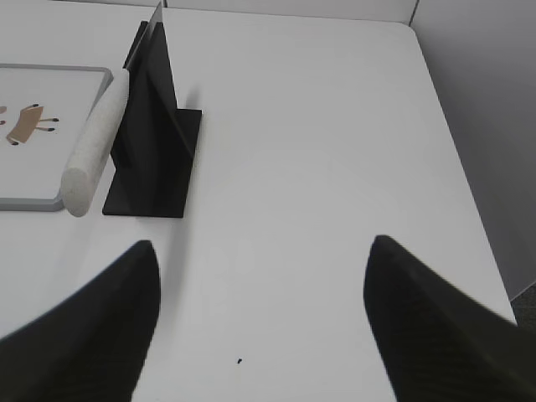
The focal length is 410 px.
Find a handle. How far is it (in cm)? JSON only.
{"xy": [94, 146], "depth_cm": 26.3}
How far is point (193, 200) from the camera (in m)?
0.416
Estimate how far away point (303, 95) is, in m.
0.523
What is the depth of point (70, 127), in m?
0.462
